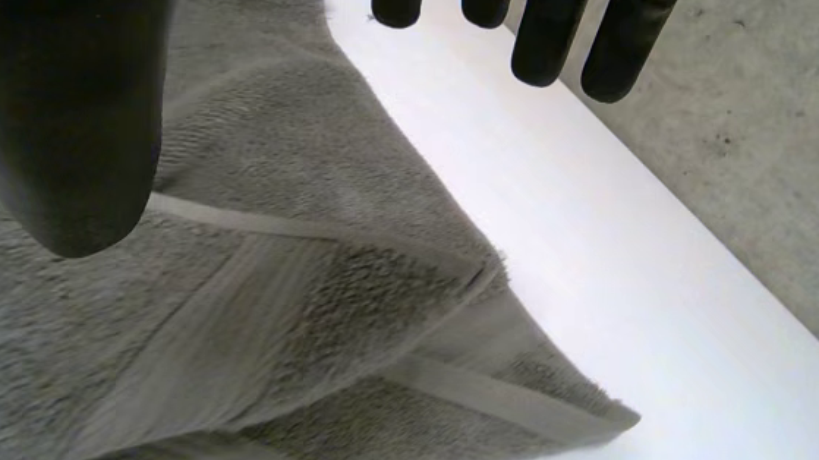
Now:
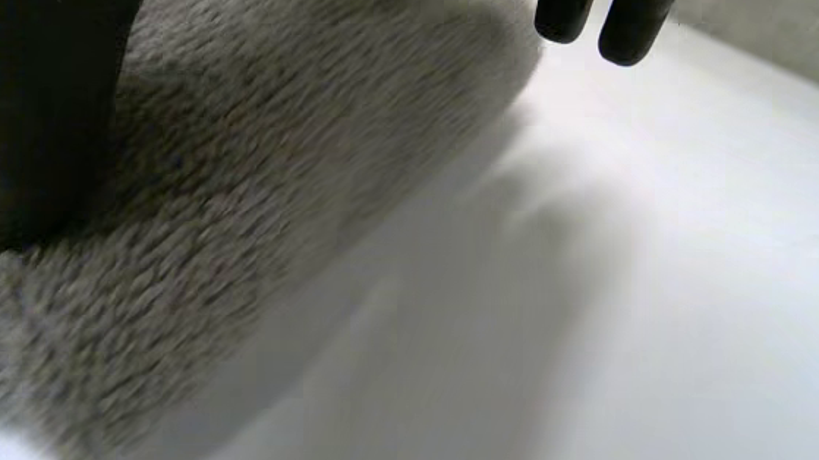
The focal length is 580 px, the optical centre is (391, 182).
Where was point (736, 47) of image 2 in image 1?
[579, 99]
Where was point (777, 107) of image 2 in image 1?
[571, 154]
